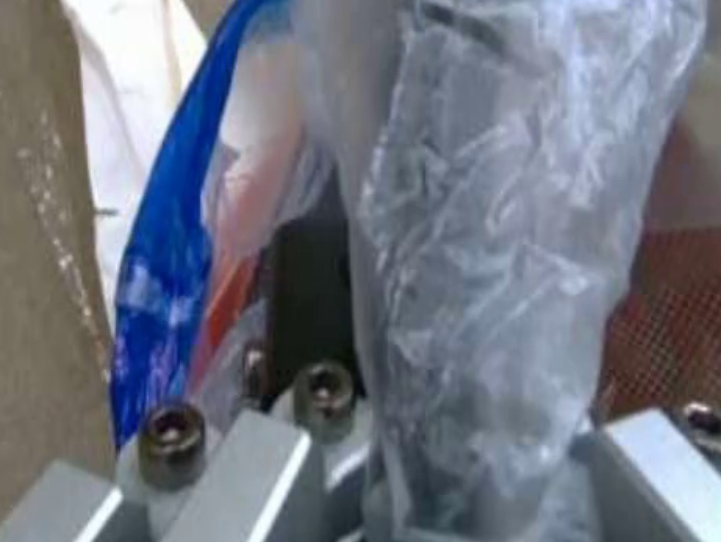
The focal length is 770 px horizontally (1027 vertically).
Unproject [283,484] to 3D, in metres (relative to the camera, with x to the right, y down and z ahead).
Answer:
(-0.008, 0.017, 0.083)

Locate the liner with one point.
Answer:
(501,115)

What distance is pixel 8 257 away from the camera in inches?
15.33

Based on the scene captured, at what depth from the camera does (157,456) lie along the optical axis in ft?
0.301

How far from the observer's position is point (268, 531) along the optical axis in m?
0.079

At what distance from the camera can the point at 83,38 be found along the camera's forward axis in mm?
388

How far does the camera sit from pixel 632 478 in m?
0.087

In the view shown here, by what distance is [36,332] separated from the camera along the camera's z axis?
1.275 feet

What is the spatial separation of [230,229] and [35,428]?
27.9 cm

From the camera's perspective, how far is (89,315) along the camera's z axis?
403mm

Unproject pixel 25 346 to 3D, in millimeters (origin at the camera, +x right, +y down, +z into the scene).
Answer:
(-172, 29, 385)

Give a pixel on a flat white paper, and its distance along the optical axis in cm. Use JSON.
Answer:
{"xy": [110, 50], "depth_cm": 39.1}

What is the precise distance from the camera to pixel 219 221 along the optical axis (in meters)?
0.149
